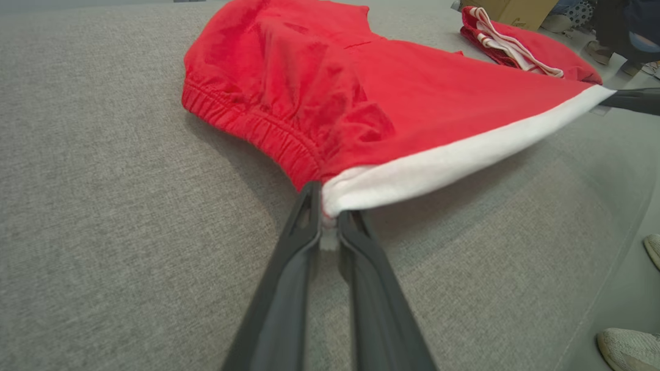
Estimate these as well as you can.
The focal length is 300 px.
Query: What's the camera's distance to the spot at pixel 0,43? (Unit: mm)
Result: 190 millimeters
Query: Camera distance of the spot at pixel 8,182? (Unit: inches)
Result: 5.2 inches
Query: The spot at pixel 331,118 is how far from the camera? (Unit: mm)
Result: 155 millimeters
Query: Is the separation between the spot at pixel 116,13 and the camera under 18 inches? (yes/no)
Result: yes
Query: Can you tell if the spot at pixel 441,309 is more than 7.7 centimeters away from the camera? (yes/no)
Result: yes
